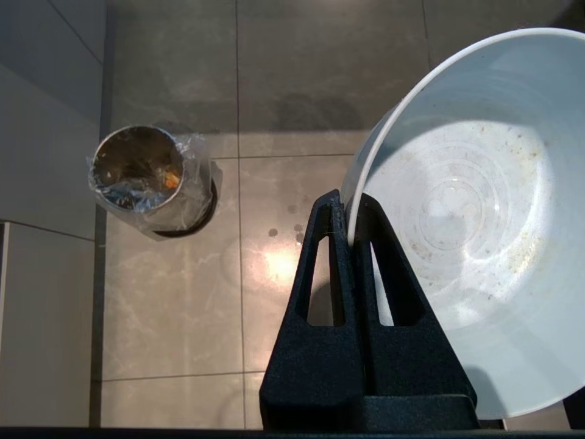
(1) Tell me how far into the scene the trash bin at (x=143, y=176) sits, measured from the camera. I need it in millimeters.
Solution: 965mm
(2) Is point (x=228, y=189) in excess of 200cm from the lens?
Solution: nope
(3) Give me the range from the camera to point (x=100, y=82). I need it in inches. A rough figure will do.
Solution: 42in
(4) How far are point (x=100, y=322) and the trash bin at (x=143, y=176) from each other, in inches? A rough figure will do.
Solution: 17in
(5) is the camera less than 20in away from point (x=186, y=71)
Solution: nope
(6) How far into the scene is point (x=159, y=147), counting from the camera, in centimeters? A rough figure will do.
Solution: 91cm
